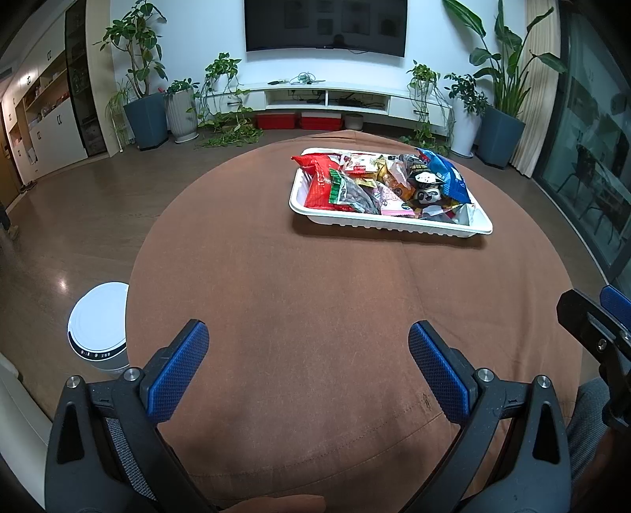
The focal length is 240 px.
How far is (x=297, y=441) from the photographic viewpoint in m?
0.14

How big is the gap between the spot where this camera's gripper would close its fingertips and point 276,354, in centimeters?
8.1

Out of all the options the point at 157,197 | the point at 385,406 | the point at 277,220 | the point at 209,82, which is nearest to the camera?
the point at 385,406

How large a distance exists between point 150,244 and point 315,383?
27.8 centimetres

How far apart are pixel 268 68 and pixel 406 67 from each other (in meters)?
1.21

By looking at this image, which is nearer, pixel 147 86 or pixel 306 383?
pixel 306 383

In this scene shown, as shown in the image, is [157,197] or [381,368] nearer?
[381,368]

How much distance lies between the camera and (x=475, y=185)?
0.41 meters

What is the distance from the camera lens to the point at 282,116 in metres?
1.88

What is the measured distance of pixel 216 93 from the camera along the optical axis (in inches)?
64.61

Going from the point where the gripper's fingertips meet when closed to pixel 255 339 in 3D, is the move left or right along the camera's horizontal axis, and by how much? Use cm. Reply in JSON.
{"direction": "left", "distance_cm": 4.5}

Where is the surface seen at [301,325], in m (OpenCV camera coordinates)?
(-0.005, 0.063, 0.210)

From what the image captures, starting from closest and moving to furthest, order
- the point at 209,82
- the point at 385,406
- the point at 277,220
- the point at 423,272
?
the point at 385,406, the point at 423,272, the point at 277,220, the point at 209,82

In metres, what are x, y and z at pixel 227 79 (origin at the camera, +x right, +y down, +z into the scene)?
(-0.678, -1.475, 1.601)

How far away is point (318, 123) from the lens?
74.65 inches

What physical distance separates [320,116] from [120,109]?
82.24 inches

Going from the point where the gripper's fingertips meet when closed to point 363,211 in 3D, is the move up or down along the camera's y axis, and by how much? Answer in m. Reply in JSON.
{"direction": "up", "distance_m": 0.086}

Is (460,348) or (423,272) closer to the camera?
(460,348)

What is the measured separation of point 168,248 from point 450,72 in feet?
8.07

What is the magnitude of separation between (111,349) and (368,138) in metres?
0.71

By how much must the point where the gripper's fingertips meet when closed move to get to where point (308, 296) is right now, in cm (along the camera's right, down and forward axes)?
(0.1, 0.7, 10.2)

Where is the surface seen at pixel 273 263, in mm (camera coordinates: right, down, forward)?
(-36, 11, 263)

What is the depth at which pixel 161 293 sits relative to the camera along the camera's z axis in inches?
9.18

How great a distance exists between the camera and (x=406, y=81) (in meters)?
1.63

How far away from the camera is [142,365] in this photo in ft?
0.57

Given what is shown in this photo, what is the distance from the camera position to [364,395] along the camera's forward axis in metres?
0.16

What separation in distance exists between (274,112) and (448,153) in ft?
5.12
